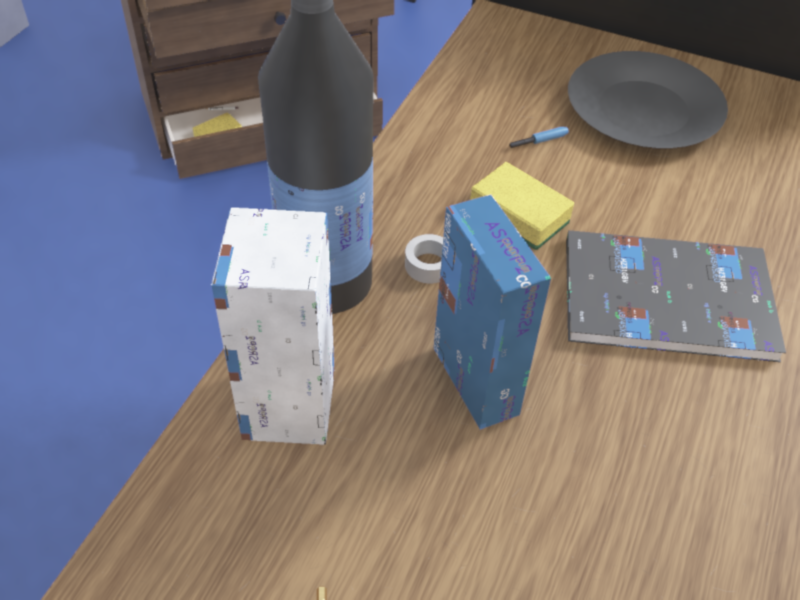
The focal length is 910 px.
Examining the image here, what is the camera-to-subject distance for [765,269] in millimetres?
875

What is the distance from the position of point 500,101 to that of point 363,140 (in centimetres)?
39.2

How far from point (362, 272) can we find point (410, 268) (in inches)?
2.46

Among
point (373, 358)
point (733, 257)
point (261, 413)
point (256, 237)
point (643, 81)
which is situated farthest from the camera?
point (643, 81)

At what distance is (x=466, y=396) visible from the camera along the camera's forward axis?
0.77 metres

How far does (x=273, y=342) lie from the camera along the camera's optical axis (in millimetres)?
649

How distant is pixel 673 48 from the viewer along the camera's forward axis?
45.28 inches

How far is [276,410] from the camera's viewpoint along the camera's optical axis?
0.71m

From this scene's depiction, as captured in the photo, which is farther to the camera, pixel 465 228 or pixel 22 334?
pixel 22 334

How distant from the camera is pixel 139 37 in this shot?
83.78 inches

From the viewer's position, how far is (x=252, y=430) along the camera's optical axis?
2.426 feet

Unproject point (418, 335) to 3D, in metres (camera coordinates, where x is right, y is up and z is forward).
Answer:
(0.017, -0.032, 0.829)

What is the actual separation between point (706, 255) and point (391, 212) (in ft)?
1.03

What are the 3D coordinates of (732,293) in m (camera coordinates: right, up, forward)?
(0.313, 0.006, 0.854)

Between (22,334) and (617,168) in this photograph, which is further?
(22,334)

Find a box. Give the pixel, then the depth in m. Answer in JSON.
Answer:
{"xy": [277, 323], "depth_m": 0.633}

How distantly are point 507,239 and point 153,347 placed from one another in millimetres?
1480

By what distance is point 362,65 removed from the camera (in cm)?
68.1
